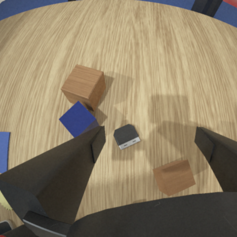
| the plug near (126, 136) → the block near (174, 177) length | 8.5 cm. |
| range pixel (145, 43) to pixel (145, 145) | 20.7 cm. |
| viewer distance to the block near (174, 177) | 14.3 cm. |
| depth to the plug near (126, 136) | 19.6 cm. |
